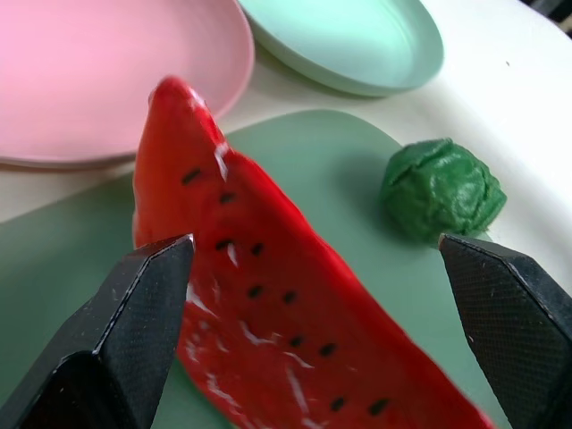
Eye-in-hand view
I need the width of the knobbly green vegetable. I'd put it at 0.058 meters.
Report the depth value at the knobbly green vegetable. About 0.171 meters from the camera.
